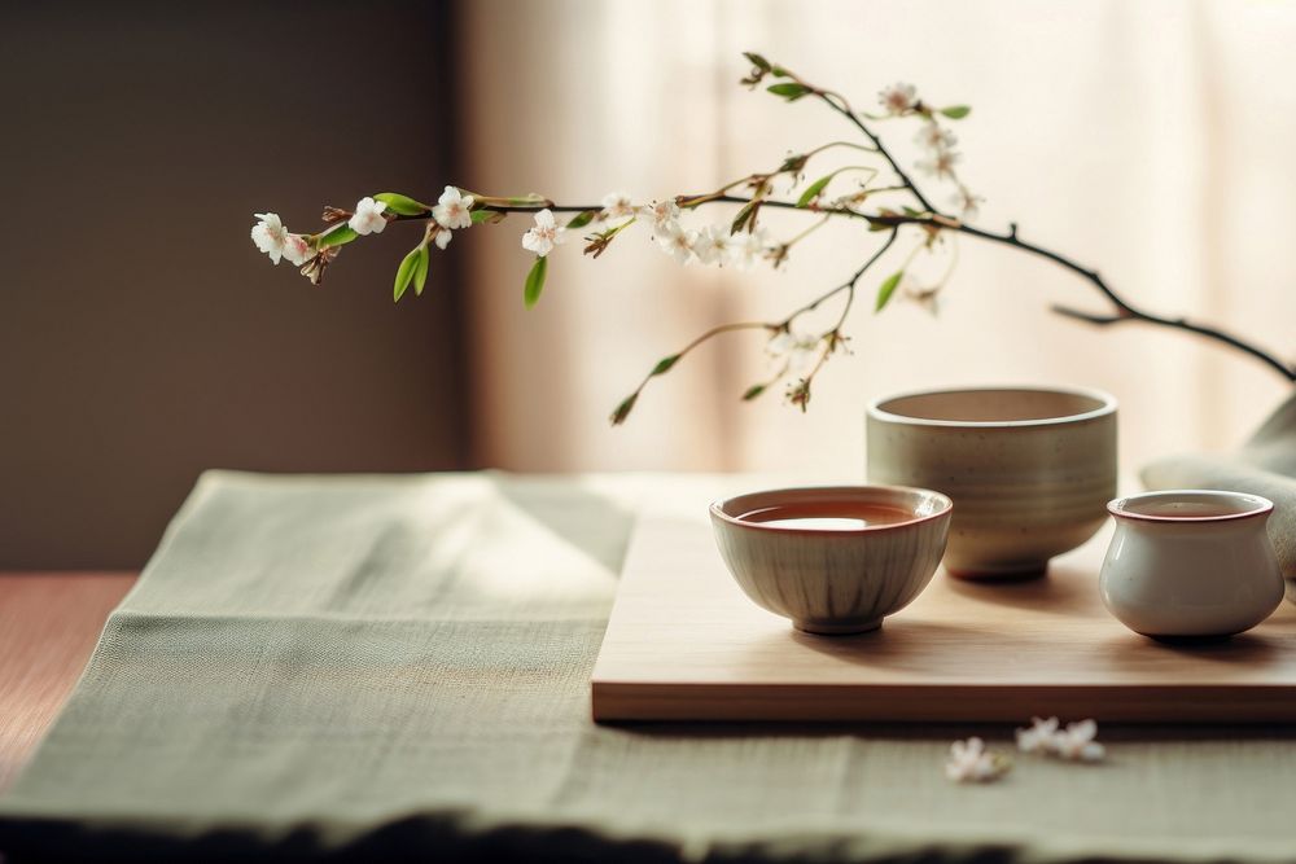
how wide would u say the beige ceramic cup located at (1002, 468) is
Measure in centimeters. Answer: approximately 10.5 centimeters
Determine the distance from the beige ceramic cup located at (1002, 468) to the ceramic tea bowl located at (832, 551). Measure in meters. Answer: approximately 0.115 meters
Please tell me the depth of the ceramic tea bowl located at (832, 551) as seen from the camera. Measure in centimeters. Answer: approximately 81.5 centimeters
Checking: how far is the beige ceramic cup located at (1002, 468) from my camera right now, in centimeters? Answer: approximately 89.6 centimeters
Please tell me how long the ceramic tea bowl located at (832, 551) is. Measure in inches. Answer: approximately 3.4 inches
